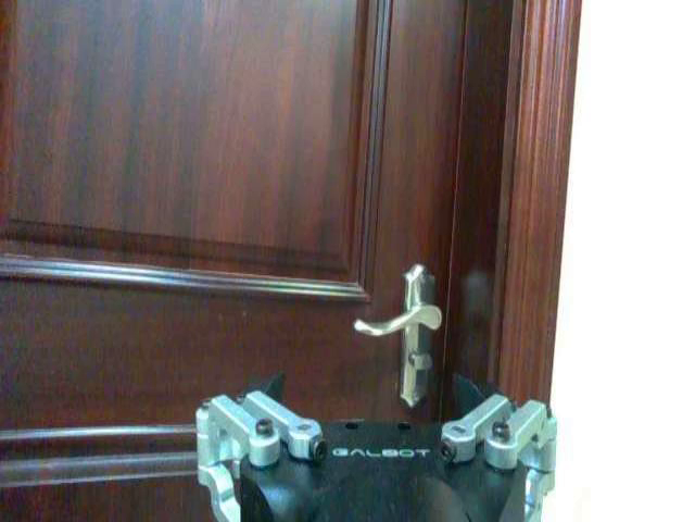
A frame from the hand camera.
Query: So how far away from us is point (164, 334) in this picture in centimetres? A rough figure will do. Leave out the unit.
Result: 40
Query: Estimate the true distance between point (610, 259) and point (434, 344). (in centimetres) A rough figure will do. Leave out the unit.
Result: 24
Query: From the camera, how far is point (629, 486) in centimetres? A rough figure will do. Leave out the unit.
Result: 48
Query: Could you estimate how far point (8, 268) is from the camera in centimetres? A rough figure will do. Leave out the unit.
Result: 36
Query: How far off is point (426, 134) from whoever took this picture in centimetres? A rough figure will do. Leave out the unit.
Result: 49
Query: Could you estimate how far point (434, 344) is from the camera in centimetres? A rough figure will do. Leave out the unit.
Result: 49
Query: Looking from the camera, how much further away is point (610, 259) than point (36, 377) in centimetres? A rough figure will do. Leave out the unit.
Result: 9
